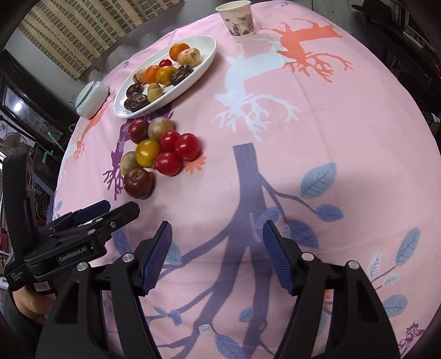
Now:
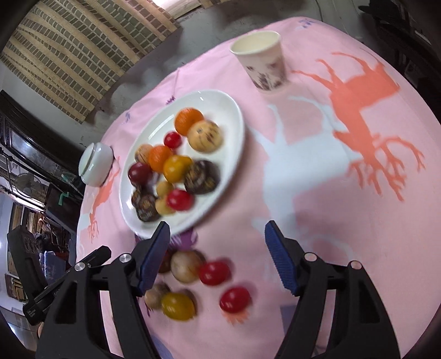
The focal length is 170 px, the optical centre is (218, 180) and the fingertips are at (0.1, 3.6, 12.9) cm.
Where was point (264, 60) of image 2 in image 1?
[237, 15]
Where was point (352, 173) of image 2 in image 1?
[286, 67]
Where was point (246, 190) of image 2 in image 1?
[213, 81]
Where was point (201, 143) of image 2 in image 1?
[187, 58]
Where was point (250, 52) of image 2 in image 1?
[228, 9]
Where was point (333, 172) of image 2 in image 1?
[273, 67]
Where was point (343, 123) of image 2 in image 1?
[285, 47]
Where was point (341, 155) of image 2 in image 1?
[280, 60]
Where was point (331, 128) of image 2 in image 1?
[276, 50]
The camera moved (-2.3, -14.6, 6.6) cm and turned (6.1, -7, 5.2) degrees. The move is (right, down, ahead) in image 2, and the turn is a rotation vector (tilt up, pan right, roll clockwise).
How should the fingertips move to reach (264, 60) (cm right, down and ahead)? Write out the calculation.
Match in image 1: (237, 15)
Lens distortion: too large to triangulate
Depth by eye: about 16.7 cm
Right of the camera: about 5.7 cm
Down from the camera: about -14.9 cm
Offset = (right, down, depth) - fingertips = (5.7, -14.9, 16.7) - (0.1, 3.6, 12.9) = (5.6, -18.5, 3.8) cm
Between the fingers? no
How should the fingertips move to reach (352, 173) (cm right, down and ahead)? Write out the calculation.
Match in image 1: (286, 67)
Lens distortion: too large to triangulate
Depth by eye: about 13.0 cm
Right of the camera: about 13.3 cm
Down from the camera: about -0.7 cm
Offset = (right, down, depth) - fingertips = (13.3, -0.7, 13.0) - (0.1, 3.6, 12.9) = (13.2, -4.3, 0.1) cm
Between the fingers? no
